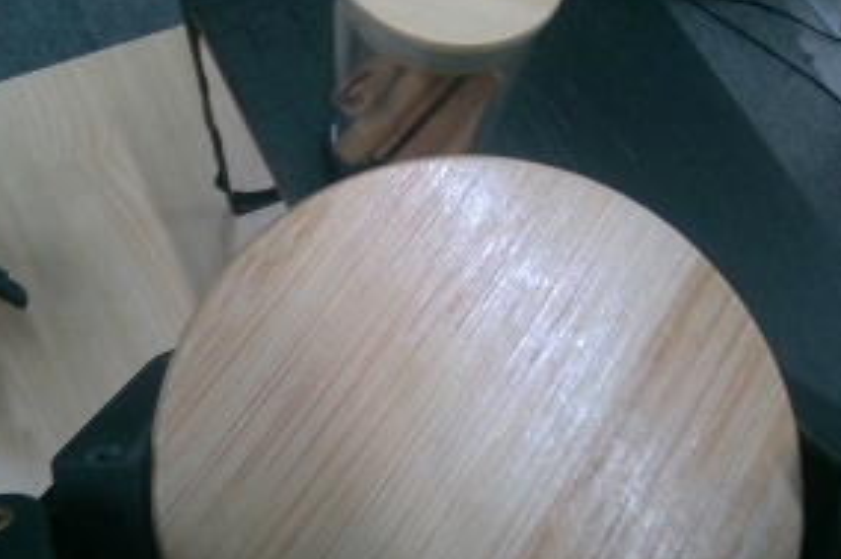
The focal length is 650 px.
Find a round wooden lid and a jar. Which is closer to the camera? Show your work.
Round wooden lid: at (475, 486), depth ≈ 6.9 cm
Jar: at (433, 36), depth ≈ 16.8 cm
Comparison: 6.9 < 16.8
Closer: round wooden lid
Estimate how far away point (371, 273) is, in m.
0.08
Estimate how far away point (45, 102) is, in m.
0.49
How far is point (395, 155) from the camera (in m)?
0.23
